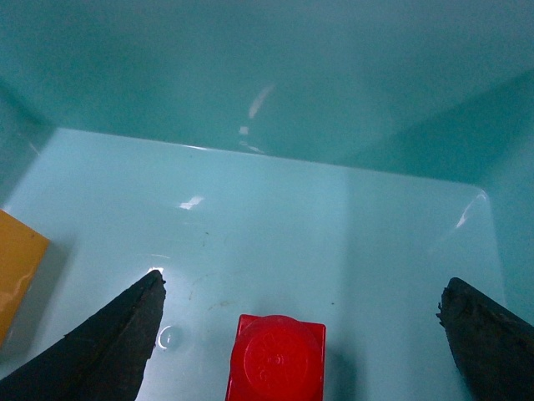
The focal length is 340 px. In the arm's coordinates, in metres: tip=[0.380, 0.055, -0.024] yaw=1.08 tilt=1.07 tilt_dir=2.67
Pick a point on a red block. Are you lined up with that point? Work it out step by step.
Red block: at (275, 359)
Where the gripper would land if lowered vertically: (297, 326)
Offset right in the image ≈ -0.008 m
Offset up in the image ≈ -0.020 m
Image right, in the arm's axes = (cos(yaw), sin(yaw)) = (cos(1.08), sin(1.08)) = (0.471, 0.882)
Image up, in the arm's axes = (-sin(yaw), cos(yaw)) = (-0.882, 0.471)
Move = offset right · image right + offset up · image up = -0.008 · (0.471, 0.882) + (-0.020) · (-0.882, 0.471) = (0.014, -0.016) m
Goal = tip + move = (0.380, 0.055) + (0.014, -0.016) = (0.394, 0.039) m
Distance to move = √(0.014² + (-0.016)²) = 0.021 m
Lined up (within 0.02 m)? 0.021 ≥ 0.02, so no
